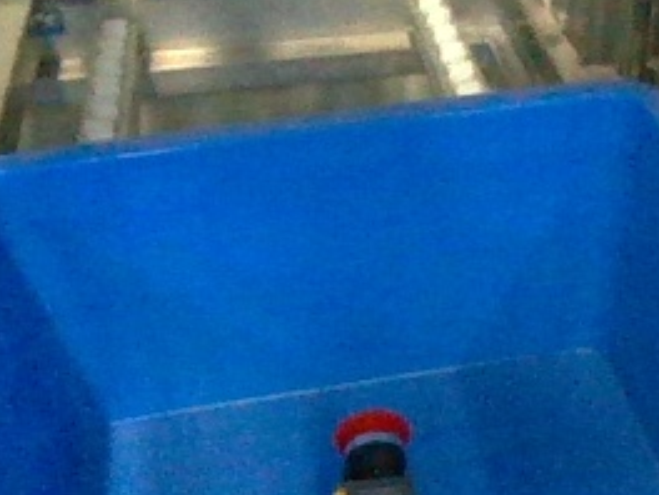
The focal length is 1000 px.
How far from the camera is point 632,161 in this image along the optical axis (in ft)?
1.624

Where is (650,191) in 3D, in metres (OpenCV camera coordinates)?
(0.155, -0.027, 0.477)

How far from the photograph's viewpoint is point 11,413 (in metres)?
0.459

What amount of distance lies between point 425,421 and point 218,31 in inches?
23.32

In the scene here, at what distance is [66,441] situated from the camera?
521 millimetres

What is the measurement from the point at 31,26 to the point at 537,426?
0.669 m

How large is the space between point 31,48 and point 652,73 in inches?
22.10

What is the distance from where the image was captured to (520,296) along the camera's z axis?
0.547m

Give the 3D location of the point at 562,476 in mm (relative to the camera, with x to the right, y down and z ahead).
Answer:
(120, 117, 496)

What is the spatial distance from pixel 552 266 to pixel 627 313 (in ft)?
0.157

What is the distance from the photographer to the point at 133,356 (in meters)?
0.545

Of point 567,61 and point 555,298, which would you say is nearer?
point 555,298

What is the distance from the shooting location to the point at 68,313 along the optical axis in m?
0.526

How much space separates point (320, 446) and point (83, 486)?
125 millimetres

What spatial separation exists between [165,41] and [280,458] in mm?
593

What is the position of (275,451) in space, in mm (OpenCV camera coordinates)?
(-29, 111, 538)

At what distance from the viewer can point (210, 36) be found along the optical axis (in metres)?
1.024

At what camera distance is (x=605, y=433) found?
1.693 feet

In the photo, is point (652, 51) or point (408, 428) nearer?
point (408, 428)

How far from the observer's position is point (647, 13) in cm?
90.2
